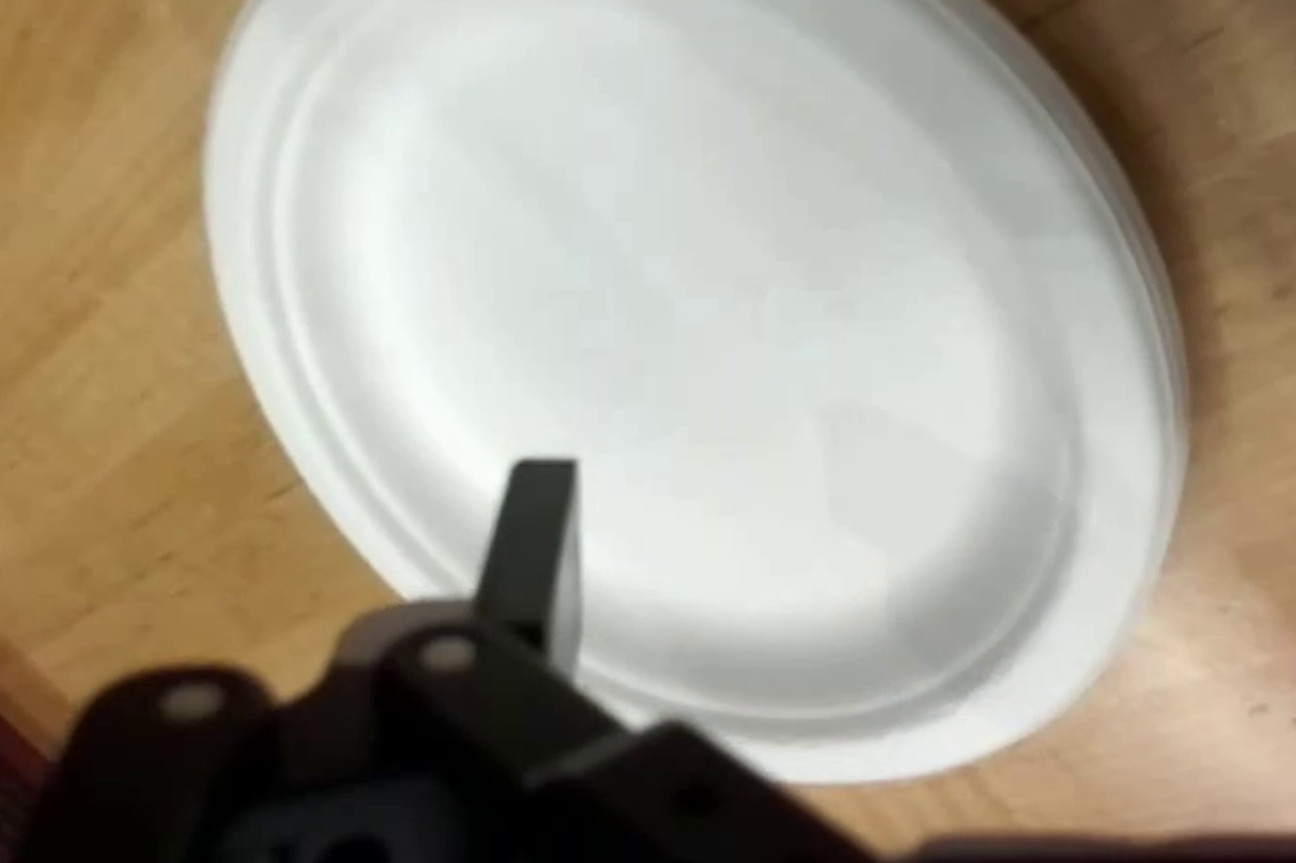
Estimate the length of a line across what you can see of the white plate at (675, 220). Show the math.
Actual size ≈ 14.4 cm
Edge pixels: (232, 35), (1163, 545)
Size in the image = √((1163 - 232)² + (545 - 35)²) = 1062 px
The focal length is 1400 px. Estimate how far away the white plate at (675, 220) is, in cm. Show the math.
Depth = focal length · actual size / size in the image = 1400 · 14.4 / 1062 = 19.0 cm
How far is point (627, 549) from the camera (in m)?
0.235
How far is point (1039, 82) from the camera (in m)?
0.156
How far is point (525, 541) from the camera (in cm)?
13.4
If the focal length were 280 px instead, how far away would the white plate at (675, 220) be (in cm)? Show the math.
Depth = focal length · actual size / size in the image = 280 · 14.4 / 1062 = 3.8 cm
